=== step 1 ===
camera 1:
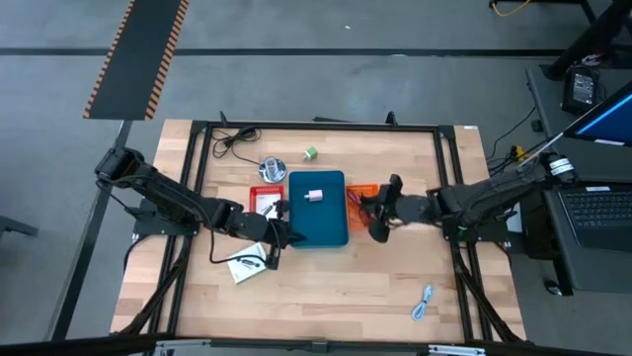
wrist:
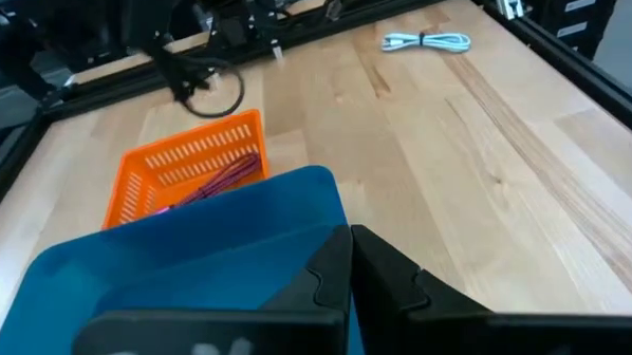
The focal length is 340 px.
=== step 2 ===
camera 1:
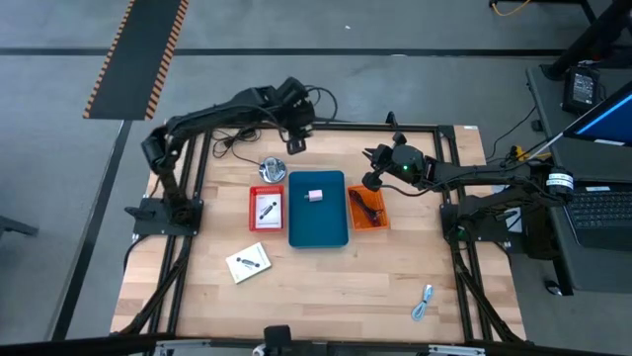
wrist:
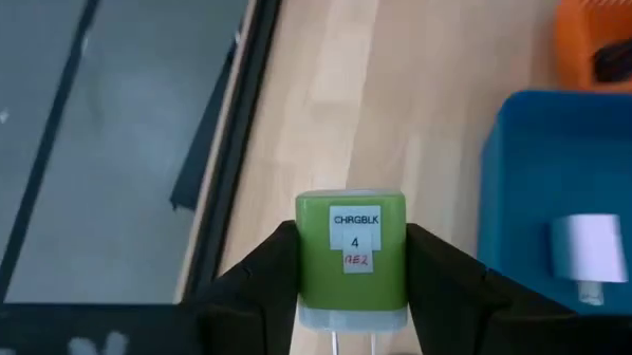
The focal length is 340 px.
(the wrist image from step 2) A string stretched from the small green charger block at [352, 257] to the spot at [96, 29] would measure 1.53 m.
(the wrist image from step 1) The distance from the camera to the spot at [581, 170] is 0.28 m.
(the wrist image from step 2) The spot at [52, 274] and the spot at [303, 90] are 1.17 m apart.
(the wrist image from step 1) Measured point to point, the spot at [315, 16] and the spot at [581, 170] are 0.44 m apart.
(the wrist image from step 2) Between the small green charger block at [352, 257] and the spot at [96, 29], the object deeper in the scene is the spot at [96, 29].
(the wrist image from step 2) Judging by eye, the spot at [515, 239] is 0.27 m from the camera.
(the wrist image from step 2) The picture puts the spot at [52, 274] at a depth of 1.06 m.
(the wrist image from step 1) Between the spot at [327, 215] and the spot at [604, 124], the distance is 0.26 m.
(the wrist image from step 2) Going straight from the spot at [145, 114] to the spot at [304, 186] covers 1.02 m.
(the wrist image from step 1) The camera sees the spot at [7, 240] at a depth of 0.40 m.
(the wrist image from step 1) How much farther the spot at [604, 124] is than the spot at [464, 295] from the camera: 0.25 m.
